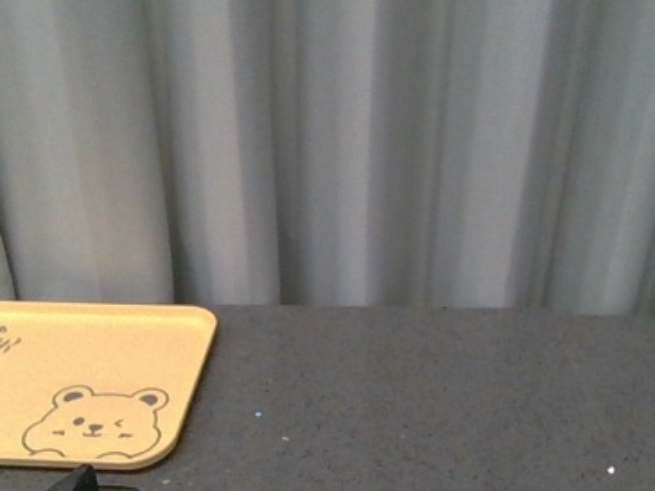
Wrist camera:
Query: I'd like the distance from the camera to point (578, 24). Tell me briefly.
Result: 0.649m or so.
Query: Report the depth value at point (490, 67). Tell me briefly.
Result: Roughly 0.651m from the viewpoint.
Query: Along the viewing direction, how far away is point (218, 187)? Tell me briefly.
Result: Approximately 0.692m.
